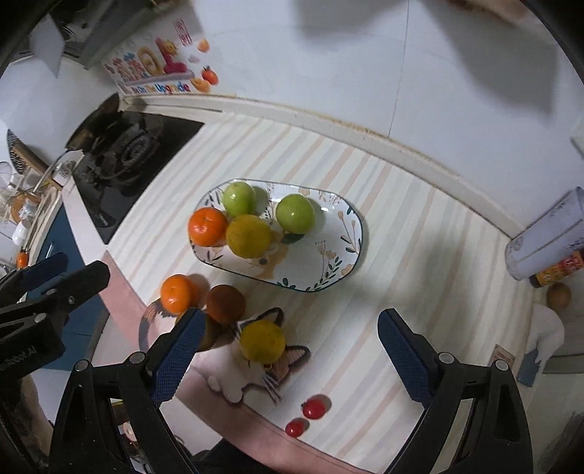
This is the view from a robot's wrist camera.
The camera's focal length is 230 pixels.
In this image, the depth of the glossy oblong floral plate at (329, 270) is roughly 12.3 in.
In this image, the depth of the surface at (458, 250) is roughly 11.9 in.
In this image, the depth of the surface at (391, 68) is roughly 8.6 in.
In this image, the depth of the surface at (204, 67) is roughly 15.5 in.
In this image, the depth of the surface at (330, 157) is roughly 15.7 in.
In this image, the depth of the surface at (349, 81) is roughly 11.2 in.
